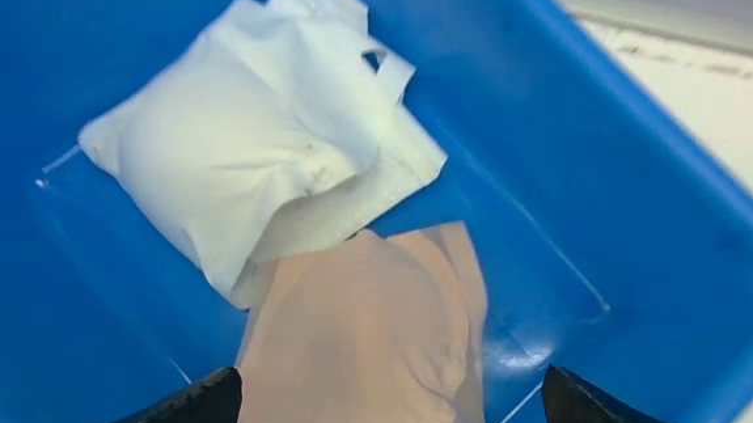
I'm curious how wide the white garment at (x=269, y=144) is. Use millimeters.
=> Approx. 186 mm
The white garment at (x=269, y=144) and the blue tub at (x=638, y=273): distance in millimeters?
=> Approx. 223 mm
